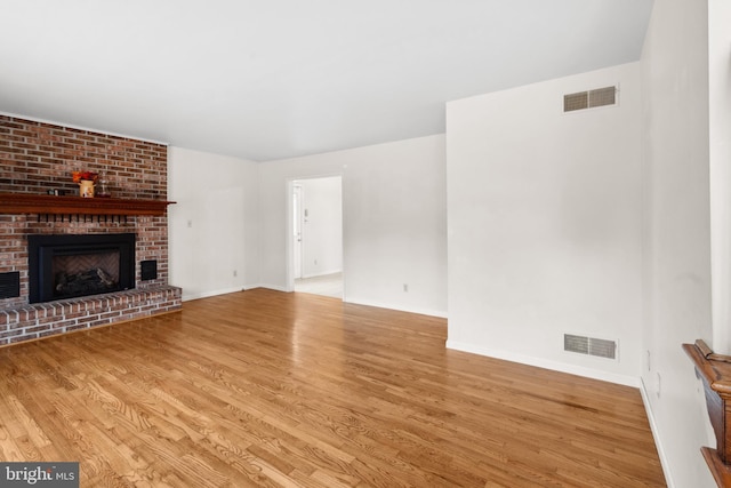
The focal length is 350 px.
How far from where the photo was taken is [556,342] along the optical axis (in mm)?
2918

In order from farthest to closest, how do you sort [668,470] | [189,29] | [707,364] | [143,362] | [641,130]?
[143,362] → [641,130] → [189,29] → [668,470] → [707,364]

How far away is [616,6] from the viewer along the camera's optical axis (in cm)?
194

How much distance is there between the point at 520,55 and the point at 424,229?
2571mm

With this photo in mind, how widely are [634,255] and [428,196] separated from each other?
251 centimetres

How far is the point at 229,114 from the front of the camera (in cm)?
383

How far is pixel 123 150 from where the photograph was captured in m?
4.75

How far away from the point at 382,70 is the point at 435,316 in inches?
123

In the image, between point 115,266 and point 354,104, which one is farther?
point 115,266

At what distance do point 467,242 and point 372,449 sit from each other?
2.02 meters

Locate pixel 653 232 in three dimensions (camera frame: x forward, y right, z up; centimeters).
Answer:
(209, 171, 7)

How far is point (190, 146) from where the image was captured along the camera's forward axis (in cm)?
538

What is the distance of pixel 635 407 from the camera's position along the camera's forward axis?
7.70 feet

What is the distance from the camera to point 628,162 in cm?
261

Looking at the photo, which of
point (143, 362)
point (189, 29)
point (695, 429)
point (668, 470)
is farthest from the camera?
point (143, 362)

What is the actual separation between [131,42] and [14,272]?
3.24 metres

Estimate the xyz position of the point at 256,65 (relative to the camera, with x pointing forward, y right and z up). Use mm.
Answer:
(2650, -822, 1342)

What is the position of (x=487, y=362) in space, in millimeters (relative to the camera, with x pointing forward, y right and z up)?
(3080, 1065, -1040)

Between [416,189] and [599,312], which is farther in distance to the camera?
[416,189]

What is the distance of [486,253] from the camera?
3211 millimetres

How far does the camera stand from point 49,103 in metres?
3.45

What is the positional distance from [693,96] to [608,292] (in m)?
1.88
